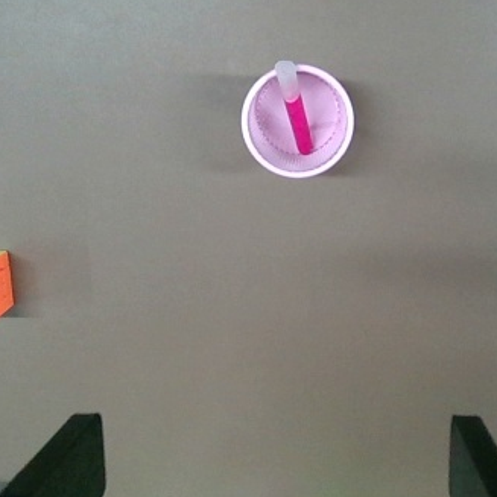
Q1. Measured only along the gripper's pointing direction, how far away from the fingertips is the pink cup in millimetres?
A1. 359mm

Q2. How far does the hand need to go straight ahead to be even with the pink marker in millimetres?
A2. 302mm

